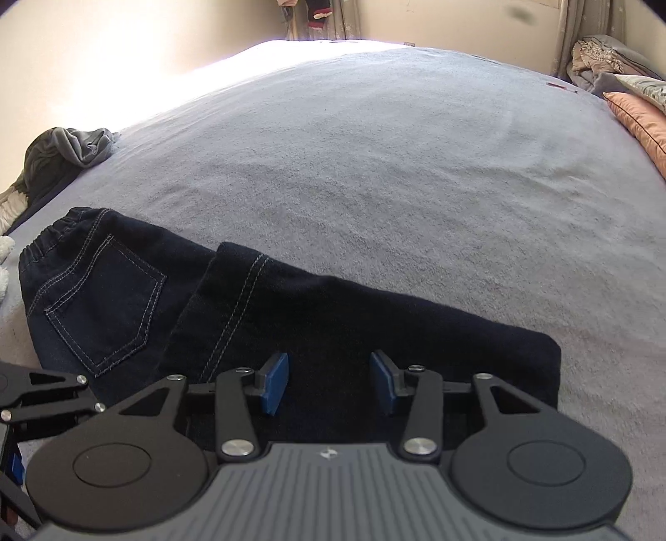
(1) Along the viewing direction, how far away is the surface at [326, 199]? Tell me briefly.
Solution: It's roughly 29.9 centimetres from the lens.
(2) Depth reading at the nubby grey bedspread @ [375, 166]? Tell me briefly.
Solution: Roughly 32.9 centimetres from the viewpoint.
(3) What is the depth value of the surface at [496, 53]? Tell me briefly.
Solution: About 144.2 centimetres from the camera.
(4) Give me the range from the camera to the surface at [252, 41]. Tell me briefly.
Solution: Maybe 176.4 centimetres.
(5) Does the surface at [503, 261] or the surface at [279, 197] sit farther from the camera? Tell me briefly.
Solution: The surface at [279, 197] is farther.
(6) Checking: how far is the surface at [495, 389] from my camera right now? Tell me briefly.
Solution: 7.7 centimetres, roughly.
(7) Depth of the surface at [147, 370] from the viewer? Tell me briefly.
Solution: Estimated at 18.5 centimetres.
